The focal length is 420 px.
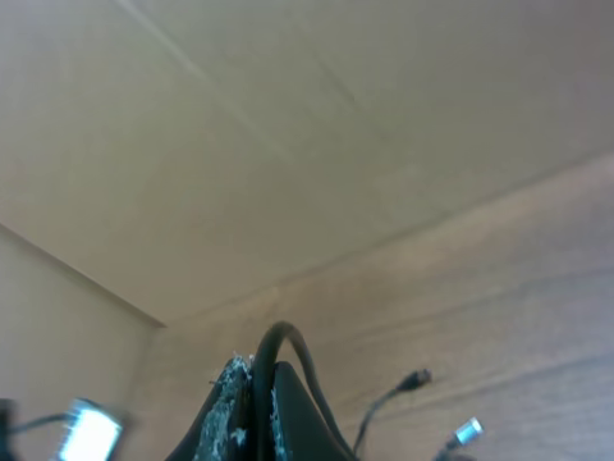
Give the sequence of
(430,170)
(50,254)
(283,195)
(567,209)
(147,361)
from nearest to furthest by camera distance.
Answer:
(567,209) < (430,170) < (283,195) < (50,254) < (147,361)

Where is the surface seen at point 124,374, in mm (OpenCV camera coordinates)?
(-482, 380, 1054)

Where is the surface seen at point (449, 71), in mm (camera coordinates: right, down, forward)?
(167, -189, 505)

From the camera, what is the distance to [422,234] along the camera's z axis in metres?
0.69

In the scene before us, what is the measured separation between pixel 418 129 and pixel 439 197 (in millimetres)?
130

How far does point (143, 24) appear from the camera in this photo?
0.50 meters

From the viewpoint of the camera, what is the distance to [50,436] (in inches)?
34.65

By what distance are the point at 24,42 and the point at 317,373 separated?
0.65 m

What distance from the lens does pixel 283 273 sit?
2.819ft

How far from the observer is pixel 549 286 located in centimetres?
50.9

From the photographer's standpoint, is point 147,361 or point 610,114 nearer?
point 610,114

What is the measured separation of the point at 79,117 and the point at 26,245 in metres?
0.53

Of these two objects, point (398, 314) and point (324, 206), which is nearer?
point (398, 314)

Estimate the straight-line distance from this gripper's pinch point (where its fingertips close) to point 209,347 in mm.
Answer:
892

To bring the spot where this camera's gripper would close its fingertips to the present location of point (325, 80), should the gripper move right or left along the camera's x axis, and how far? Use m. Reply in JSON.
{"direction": "right", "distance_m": 0.032}

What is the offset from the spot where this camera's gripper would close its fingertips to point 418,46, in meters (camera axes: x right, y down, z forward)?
(0.137, -0.246, 0.394)

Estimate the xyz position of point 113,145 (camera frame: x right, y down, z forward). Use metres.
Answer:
(-0.319, -0.140, 0.654)

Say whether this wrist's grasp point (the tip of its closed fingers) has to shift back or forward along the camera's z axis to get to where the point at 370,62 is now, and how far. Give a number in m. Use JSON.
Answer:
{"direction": "forward", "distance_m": 0.412}

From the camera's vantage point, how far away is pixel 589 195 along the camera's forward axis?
542 mm

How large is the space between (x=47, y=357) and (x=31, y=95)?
2.093ft

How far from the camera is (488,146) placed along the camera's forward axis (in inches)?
22.69

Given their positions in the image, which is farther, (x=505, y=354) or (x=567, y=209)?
(x=567, y=209)

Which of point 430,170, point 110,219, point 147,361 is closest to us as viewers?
point 430,170

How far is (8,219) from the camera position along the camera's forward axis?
86.1cm

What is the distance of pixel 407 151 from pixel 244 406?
56.7 cm

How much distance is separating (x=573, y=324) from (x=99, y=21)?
0.66 meters

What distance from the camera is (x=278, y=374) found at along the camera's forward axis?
0.271 feet
